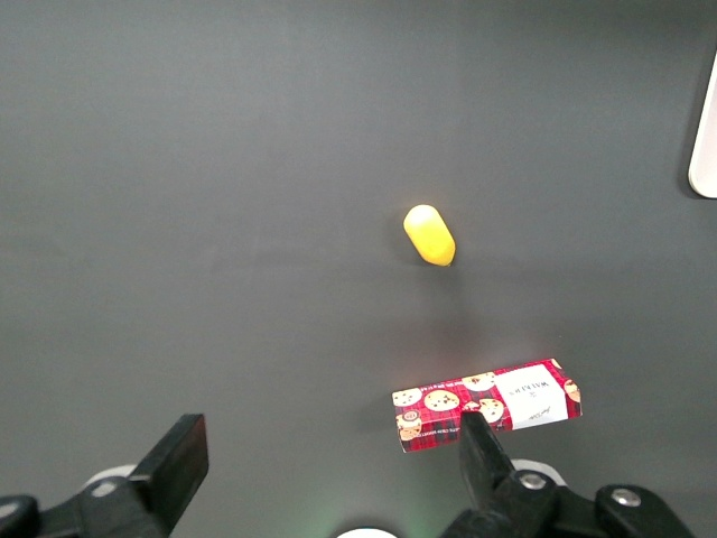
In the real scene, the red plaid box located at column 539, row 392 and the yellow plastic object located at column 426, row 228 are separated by 0.261 metres, point to point.
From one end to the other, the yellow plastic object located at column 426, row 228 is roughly 0.085 metres.
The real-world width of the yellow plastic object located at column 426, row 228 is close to 0.044 metres.
